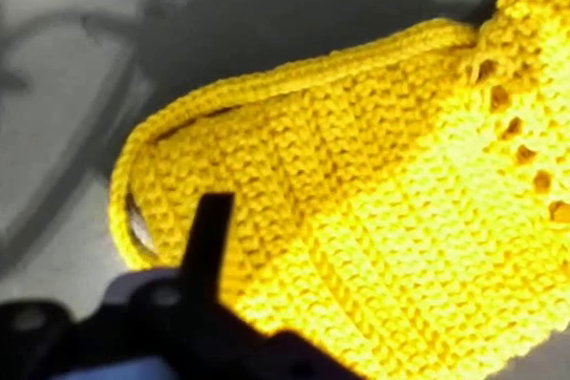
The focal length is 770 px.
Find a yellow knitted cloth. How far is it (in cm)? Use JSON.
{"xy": [446, 162], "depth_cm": 35.9}
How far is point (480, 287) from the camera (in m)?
0.361
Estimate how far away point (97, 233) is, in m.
0.363
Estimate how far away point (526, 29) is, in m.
0.340
